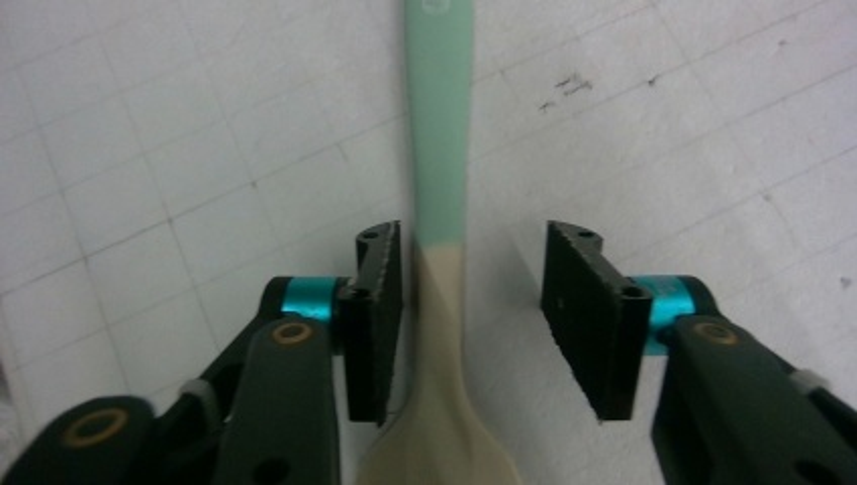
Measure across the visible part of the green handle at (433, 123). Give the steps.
True size ≈ 1.5 cm
Opposite edges: (411, 123), (467, 123)
Size in pixels = 467 − 411 = 56 px
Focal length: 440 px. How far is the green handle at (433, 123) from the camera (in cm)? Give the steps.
Distance = focal length × true size / size in pixels = 440 × 1.5 / 56 = 11.8 cm
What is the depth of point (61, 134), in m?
0.12
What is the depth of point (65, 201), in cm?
11.6
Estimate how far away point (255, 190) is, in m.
0.12
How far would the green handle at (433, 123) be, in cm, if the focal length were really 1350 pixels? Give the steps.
Distance = focal length × true size / size in pixels = 1350 × 1.5 / 56 = 36.2 cm
